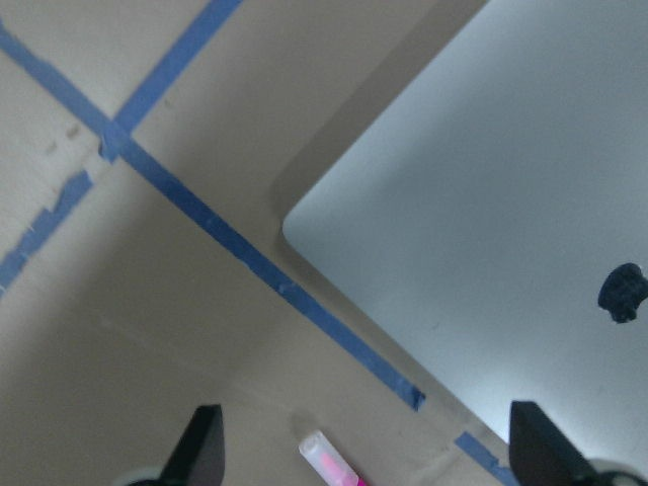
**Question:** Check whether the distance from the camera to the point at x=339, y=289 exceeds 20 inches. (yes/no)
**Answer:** No.

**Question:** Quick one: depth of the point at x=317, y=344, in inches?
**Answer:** 10.1

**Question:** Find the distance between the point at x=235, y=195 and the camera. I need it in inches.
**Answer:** 9.3

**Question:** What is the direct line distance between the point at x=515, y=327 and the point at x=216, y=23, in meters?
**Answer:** 0.218

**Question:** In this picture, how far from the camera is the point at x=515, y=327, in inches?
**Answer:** 10.1

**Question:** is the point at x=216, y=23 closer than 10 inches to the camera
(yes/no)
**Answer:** Yes.

